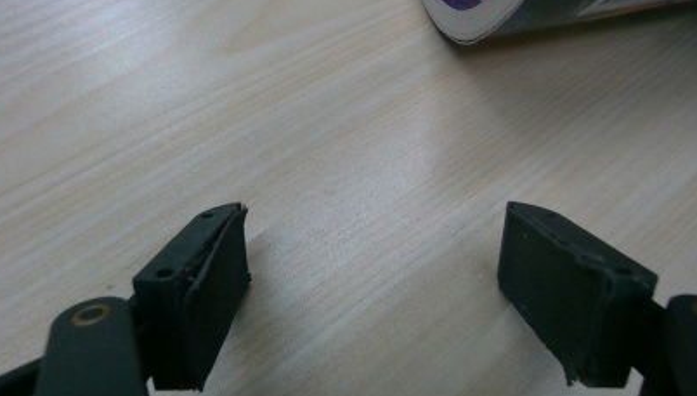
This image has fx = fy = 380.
Prompt: Ranking the spot at pixel (555,292) and the spot at pixel (271,80) by distance from the camera, which comes out farther?
Response: The spot at pixel (271,80).

Prompt: How far does the camera sit from the spot at pixel (689,96)?
Response: About 13.5 centimeters.

Prompt: What's the camera depth reading for the spot at pixel (193,160)?
Response: About 12.0 centimeters.

Prompt: How far does the camera sit from the spot at pixel (134,323)?
Response: About 6.2 centimeters.

